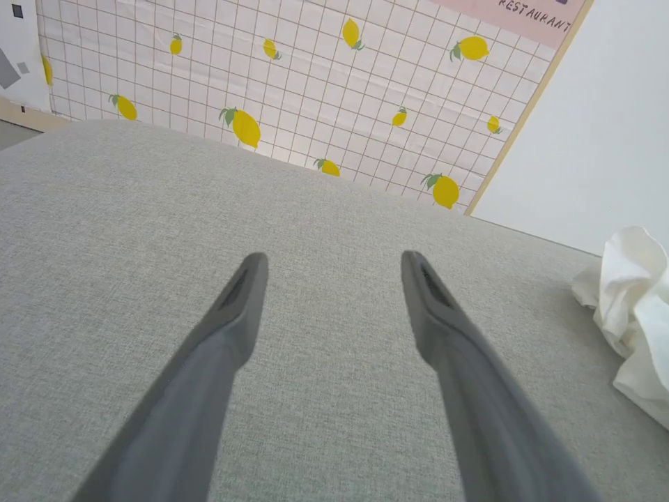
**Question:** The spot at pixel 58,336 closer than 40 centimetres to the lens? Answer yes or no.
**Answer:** yes

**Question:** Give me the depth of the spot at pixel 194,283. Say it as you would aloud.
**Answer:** twenty-three centimetres

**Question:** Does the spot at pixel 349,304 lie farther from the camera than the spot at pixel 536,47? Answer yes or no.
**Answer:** no

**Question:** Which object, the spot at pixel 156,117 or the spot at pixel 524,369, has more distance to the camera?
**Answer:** the spot at pixel 156,117

